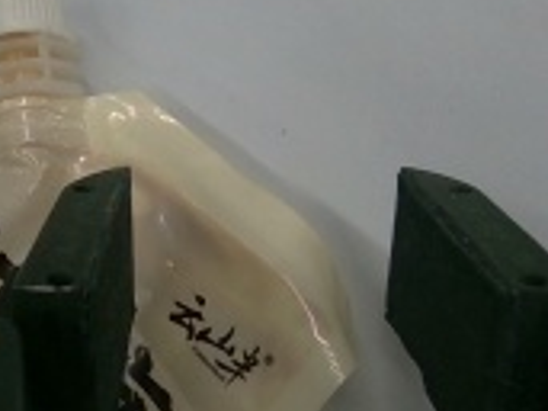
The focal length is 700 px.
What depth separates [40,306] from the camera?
0.220 feet

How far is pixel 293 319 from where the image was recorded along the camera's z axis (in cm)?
10.6

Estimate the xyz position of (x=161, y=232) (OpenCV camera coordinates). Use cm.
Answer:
(-1.8, 0.4, 11.0)

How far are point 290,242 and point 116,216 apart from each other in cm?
4.0

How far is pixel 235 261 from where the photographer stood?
0.110 meters

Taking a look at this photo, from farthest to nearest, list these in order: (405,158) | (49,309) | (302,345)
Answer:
(405,158), (302,345), (49,309)

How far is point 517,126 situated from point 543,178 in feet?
0.035

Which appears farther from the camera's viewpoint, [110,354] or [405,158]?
[405,158]

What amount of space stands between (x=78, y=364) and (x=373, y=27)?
0.095 meters

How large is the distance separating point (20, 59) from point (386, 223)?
6.9cm

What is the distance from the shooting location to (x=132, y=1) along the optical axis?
141 millimetres

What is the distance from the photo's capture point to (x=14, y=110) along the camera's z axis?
0.116 metres

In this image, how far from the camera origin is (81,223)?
0.261 feet

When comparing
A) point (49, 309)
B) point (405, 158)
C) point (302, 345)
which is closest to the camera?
point (49, 309)

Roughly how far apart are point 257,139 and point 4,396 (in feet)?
0.259

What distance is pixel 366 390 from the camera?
112 mm

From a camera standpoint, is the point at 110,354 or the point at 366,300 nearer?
the point at 110,354

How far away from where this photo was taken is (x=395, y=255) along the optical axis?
0.095 m

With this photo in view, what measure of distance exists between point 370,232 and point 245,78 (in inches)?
1.50

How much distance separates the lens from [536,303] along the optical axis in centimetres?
7.0

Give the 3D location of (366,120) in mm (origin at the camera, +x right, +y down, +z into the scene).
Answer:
(17, -16, 130)

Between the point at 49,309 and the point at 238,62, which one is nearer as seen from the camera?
the point at 49,309

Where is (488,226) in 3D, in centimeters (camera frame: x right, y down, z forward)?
(2.4, 0.2, 8.1)
